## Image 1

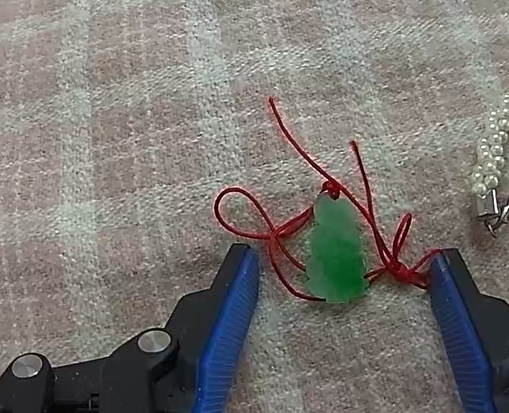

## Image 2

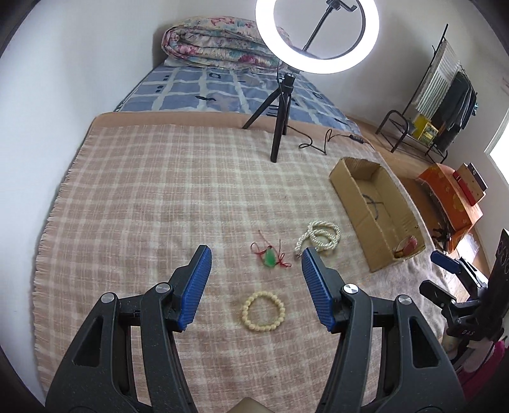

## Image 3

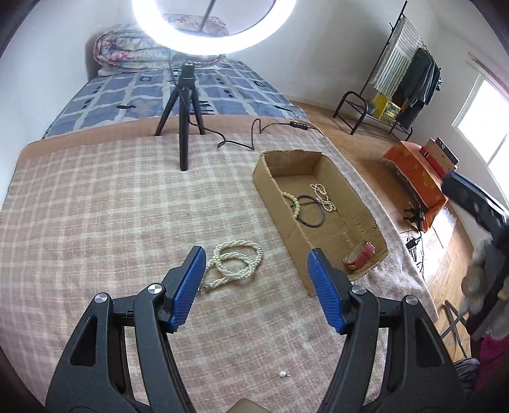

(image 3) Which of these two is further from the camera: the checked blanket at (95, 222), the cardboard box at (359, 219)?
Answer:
The cardboard box.
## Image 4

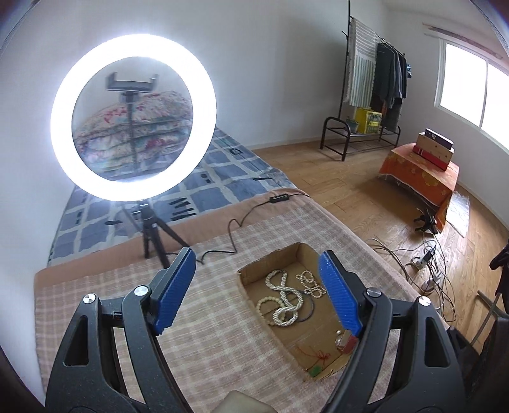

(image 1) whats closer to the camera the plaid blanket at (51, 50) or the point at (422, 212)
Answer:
The point at (422, 212).
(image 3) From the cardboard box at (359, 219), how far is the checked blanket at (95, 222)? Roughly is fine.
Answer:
48 centimeters.
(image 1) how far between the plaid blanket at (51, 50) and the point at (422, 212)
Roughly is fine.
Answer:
14 centimeters.
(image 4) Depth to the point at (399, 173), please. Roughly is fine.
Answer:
132 centimeters.
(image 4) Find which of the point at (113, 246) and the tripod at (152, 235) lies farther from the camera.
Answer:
The point at (113, 246).
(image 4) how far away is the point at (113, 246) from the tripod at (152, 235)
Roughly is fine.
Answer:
24 centimeters.
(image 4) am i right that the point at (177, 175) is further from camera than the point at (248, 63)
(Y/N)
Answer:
N.
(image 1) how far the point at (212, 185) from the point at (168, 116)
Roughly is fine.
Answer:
3 centimeters.
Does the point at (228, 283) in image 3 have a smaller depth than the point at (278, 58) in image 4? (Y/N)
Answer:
Y.
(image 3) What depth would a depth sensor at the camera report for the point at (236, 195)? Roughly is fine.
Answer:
35 centimeters.
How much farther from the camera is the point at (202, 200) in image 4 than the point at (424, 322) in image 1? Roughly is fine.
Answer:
55 centimeters.
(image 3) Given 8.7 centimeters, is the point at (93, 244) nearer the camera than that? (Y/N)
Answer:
N.
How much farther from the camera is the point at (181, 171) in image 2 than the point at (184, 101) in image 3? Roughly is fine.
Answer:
5 centimeters.
